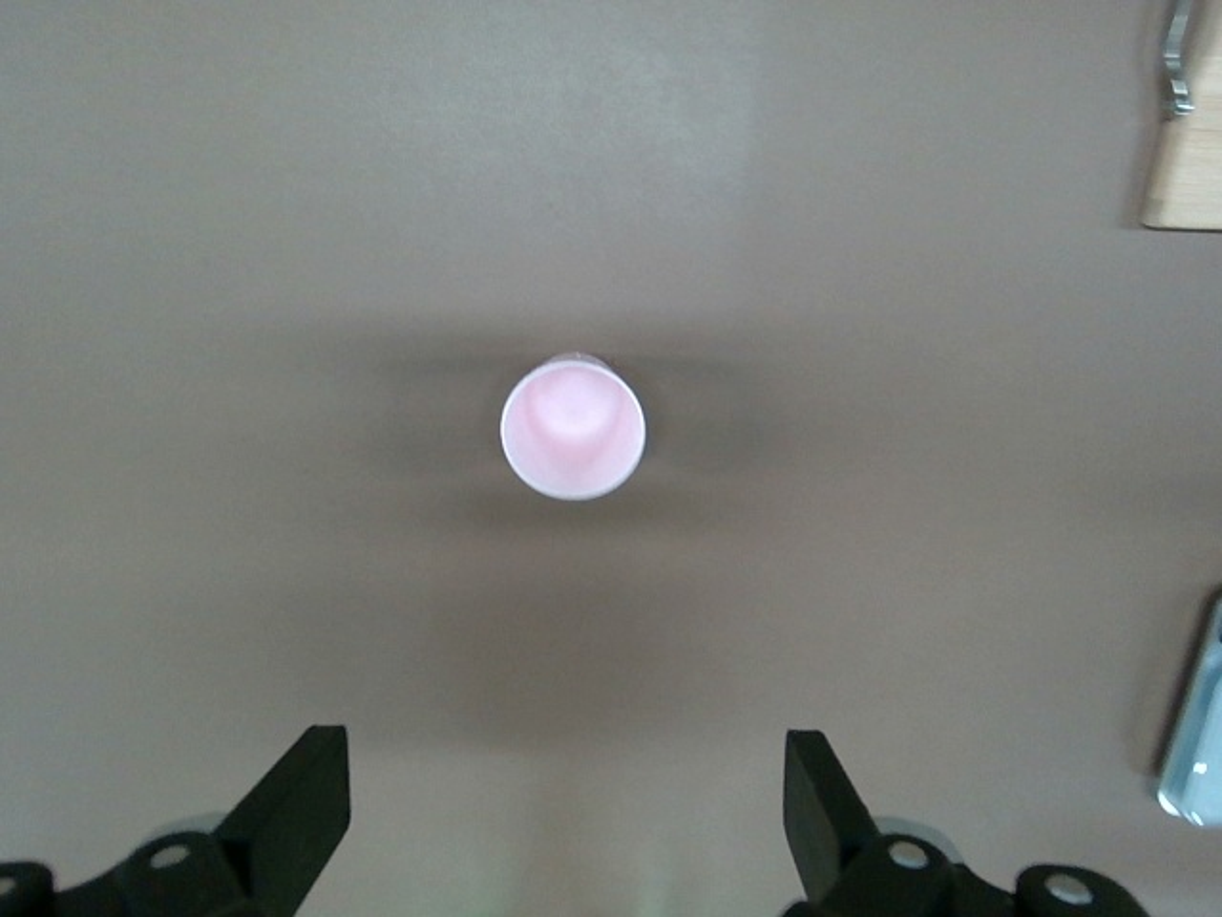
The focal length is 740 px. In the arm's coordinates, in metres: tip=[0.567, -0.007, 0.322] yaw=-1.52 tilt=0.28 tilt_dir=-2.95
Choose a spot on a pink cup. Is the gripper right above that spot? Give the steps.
Pink cup: pixel (569, 419)
Spot straight below the gripper: (579, 395)
Offset right in the picture ≈ -0.006 m
Offset up in the picture ≈ -0.014 m
Picture right, in the arm's axes = (cos(yaw), sin(yaw)) = (cos(-1.52), sin(-1.52)) = (0.051, -0.999)
Picture up, in the arm's axes = (-sin(yaw), cos(yaw)) = (0.999, 0.051)
Move = offset right · picture right + offset up · picture up = -0.006 · (0.051, -0.999) + (-0.014) · (0.999, 0.051) = (-0.014, 0.005) m
Goal = tip + move = (0.567, -0.007) + (-0.014, 0.005) = (0.553, -0.002) m
Distance to move = √((-0.014)² + 0.005²) = 0.015 m
Lined up (within 0.02 m)? 0.015 < 0.02, so yes
